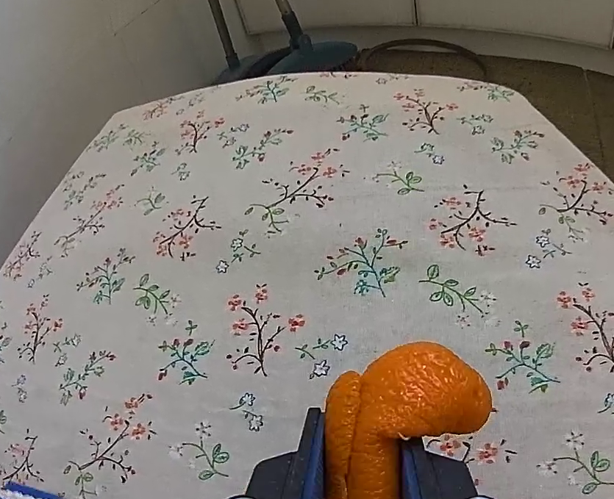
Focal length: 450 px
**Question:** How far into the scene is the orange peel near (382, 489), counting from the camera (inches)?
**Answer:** about 3.5 inches

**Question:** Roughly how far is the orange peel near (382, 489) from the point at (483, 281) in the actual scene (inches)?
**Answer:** about 7.6 inches

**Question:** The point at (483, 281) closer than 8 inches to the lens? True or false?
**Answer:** false

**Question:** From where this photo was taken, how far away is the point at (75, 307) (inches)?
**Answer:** about 12.8 inches

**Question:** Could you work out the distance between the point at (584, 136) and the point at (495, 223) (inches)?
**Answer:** about 22.1 inches

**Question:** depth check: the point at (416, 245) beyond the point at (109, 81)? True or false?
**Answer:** false

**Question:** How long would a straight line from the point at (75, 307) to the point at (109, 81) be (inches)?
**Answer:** about 19.3 inches

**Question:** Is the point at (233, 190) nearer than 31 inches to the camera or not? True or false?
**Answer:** true

